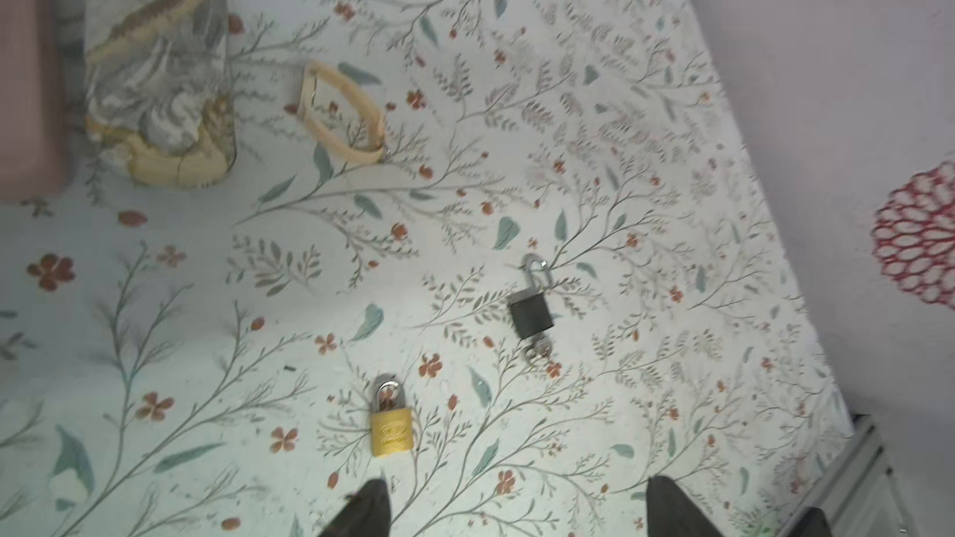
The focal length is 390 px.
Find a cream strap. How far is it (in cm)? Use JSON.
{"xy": [318, 72], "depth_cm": 26.8}
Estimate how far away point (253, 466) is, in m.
0.21
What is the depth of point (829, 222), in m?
0.56
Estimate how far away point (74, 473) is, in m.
0.18
